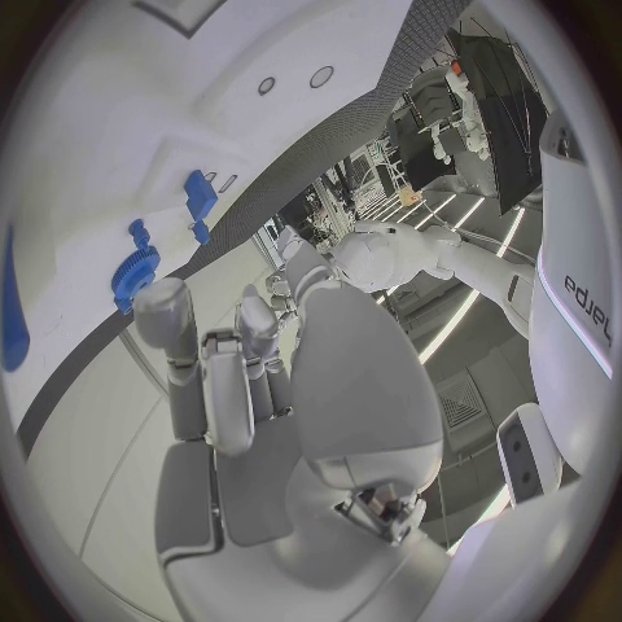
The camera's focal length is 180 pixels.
Find the real distance, not the image one, between pixel <456, 369> and pixel <439, 382>. about 313 millimetres
I want to know how far pixel <165, 258> is from the camera. about 198 millimetres
Estimate depth: pixel <439, 382>. about 2183 millimetres
What's the as-the-crow-flies distance from pixel <165, 258> to pixel <241, 219>? about 212 millimetres
Pixel <241, 219> or pixel <456, 369>, which one's closer? pixel <241, 219>
Distance from pixel <180, 162> to pixel <252, 274>? about 1214 millimetres
Estimate the camera's range to pixel <211, 222>. about 237 millimetres
